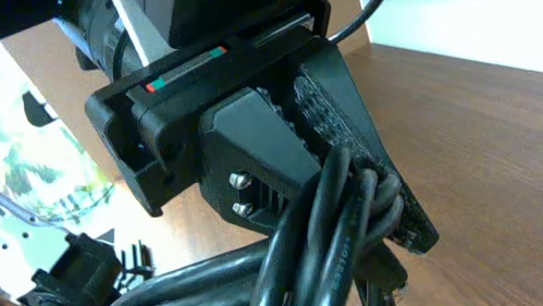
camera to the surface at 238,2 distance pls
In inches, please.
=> 4.0 inches
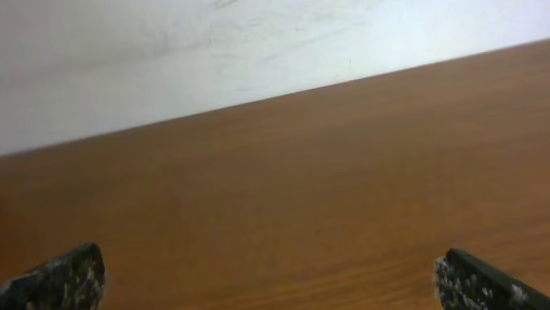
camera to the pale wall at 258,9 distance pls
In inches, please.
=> 21.6 inches
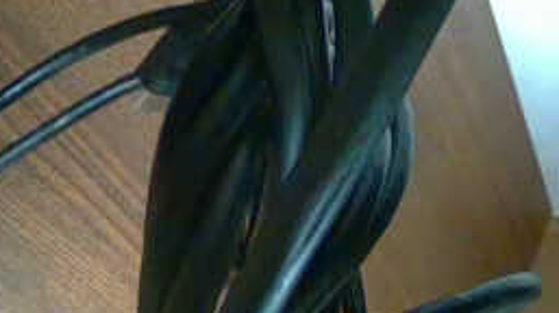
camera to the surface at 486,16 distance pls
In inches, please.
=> 28.1 inches
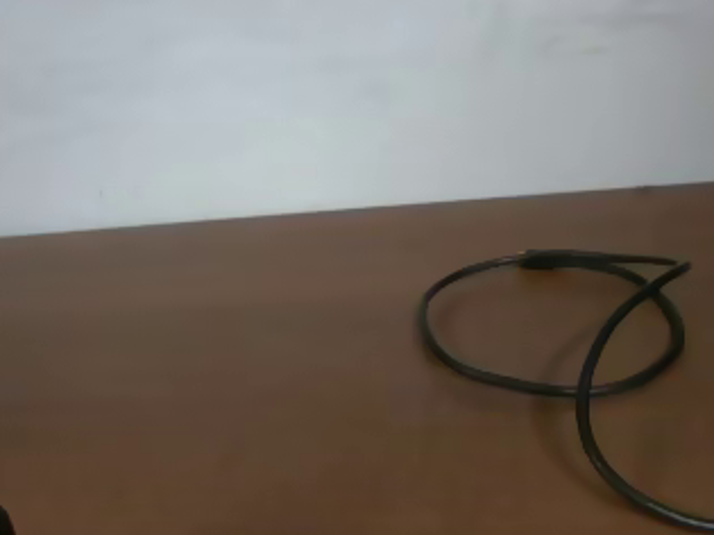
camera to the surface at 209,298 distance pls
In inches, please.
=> 21.2 inches
